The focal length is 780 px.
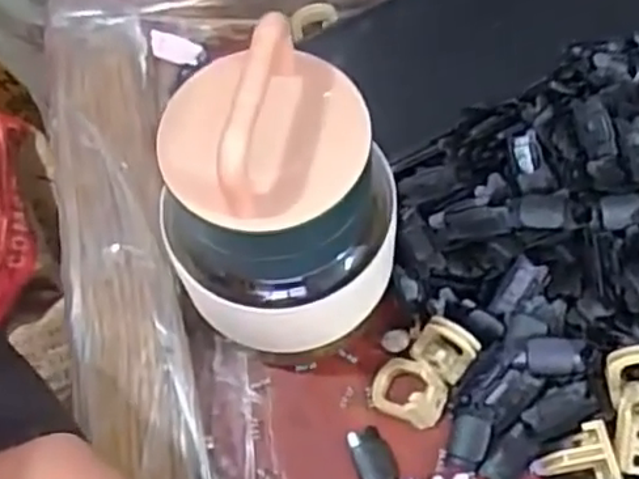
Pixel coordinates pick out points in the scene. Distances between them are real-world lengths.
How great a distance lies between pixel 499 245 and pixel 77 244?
0.165 meters

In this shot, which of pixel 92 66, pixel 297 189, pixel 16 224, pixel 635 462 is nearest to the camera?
pixel 297 189

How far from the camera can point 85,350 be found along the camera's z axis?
0.290m

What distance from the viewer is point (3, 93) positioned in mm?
889

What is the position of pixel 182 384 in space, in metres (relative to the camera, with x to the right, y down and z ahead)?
(-0.050, 0.053, 0.287)

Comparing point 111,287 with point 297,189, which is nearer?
point 297,189

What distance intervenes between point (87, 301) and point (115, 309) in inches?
0.47

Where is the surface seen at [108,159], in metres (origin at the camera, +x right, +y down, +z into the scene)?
(-0.089, -0.034, 0.327)

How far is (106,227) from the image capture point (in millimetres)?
314

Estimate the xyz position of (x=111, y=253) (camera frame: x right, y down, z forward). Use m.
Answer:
(-0.082, 0.005, 0.308)

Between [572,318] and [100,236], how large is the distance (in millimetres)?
184

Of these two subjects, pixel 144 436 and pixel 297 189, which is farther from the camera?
pixel 144 436

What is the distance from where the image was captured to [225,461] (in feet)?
0.937

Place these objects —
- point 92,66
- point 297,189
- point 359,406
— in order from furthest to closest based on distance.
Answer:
point 92,66
point 359,406
point 297,189

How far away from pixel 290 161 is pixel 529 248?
115 mm

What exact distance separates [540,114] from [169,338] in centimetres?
16.4

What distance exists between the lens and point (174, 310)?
299mm

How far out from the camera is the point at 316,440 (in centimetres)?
29.0

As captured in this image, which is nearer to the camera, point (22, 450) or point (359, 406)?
point (22, 450)

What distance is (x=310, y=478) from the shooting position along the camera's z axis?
28.5 centimetres

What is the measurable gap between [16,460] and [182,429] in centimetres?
7.8

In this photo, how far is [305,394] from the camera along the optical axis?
11.68 inches

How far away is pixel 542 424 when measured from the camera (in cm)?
28.0
